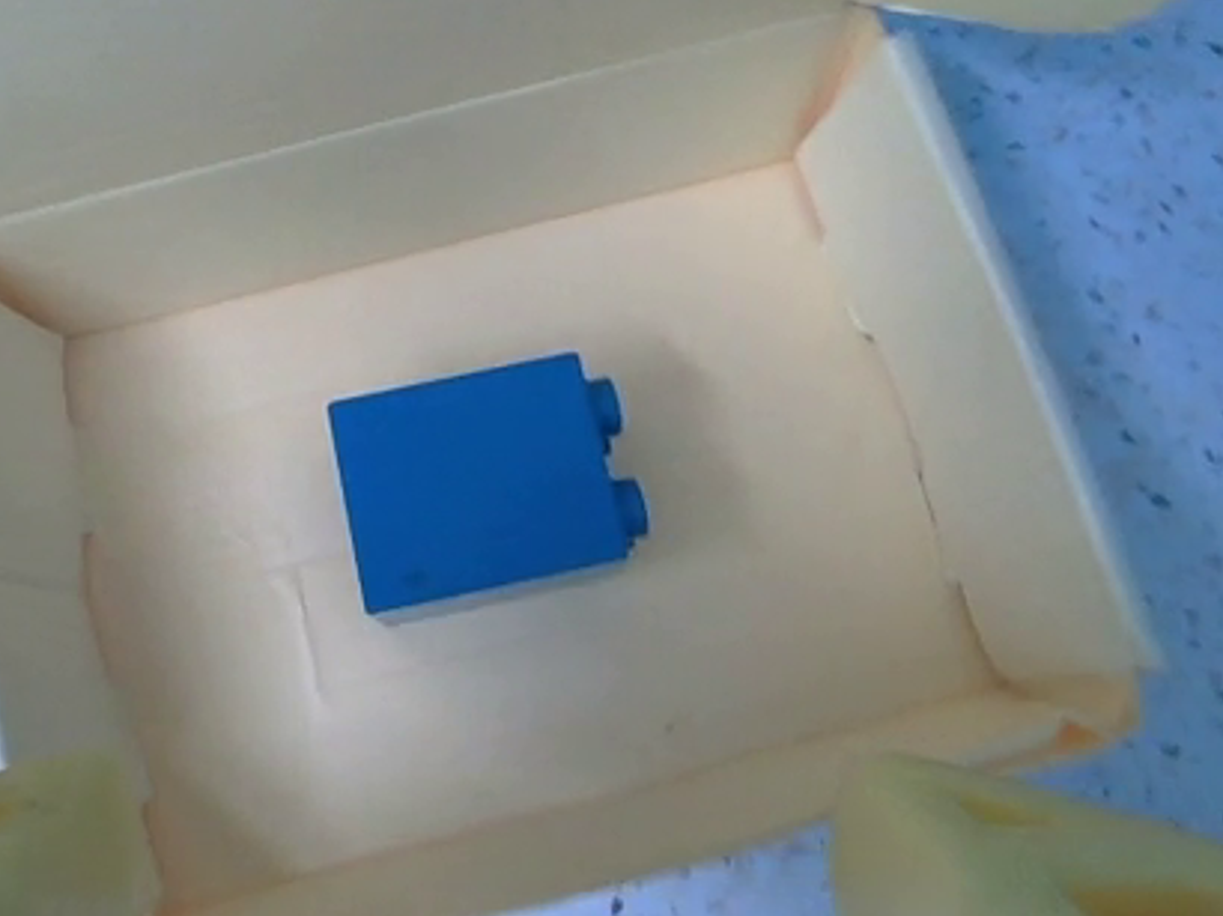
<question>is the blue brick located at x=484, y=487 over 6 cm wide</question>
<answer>no</answer>
